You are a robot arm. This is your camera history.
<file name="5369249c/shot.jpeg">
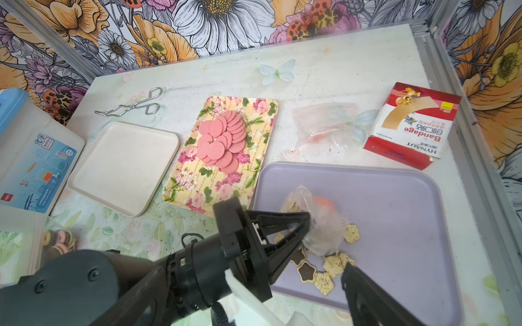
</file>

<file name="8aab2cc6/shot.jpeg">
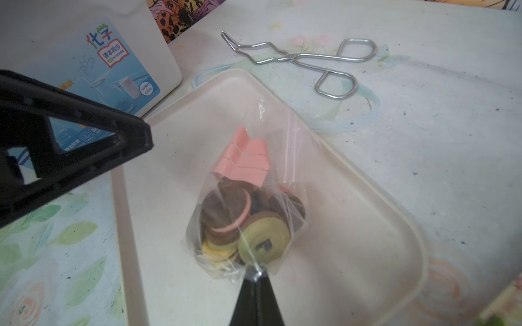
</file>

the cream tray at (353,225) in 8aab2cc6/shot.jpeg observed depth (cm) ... 14.7
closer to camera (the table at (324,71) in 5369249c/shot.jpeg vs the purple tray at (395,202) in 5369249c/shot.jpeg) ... purple tray
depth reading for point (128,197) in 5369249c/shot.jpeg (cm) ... 44.8
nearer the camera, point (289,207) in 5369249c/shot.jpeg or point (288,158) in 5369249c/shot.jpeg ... point (289,207) in 5369249c/shot.jpeg
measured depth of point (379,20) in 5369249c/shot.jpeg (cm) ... 50.8
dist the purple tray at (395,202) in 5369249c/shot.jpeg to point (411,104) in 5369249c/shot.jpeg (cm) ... 17.4
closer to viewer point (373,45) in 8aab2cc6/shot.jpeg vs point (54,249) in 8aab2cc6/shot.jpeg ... point (54,249) in 8aab2cc6/shot.jpeg
